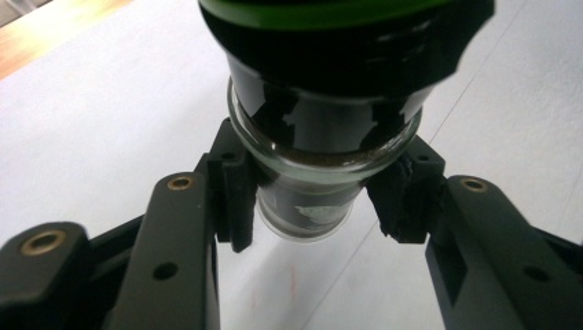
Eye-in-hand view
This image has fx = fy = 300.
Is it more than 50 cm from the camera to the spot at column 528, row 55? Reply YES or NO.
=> NO
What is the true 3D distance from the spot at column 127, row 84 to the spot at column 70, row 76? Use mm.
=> 48 mm
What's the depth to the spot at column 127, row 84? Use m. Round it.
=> 0.24 m
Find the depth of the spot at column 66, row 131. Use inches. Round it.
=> 9 in
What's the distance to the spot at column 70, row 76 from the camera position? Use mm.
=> 240 mm
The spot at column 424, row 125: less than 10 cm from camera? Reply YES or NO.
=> NO
